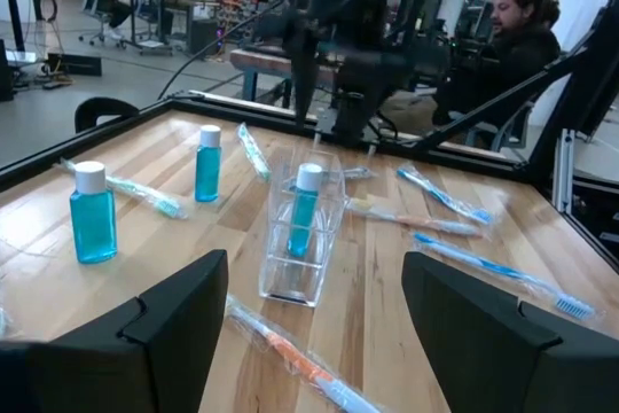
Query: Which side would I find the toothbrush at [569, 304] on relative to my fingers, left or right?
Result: Right, judging by the image.
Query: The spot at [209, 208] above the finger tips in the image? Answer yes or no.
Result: Yes.
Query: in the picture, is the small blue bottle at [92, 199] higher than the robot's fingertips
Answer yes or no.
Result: Yes.
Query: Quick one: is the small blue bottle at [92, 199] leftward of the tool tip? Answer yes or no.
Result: yes
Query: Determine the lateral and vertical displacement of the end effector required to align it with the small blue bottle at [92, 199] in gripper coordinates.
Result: The in-plane displacement from the gripper axis to the small blue bottle at [92, 199] amounts to 17.1 centimeters to the left and 4.2 centimeters down.
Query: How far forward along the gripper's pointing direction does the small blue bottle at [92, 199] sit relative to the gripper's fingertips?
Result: The small blue bottle at [92, 199] is 19.5 centimeters ahead.
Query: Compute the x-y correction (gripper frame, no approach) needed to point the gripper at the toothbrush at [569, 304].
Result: In the gripper's frame, pointing the fingers straight at the toothbrush at [569, 304] calls for a shift of 27.3 centimeters to the right and 15.9 centimeters down.
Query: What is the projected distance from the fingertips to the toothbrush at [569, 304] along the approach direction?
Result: Close to 21.7 centimeters.
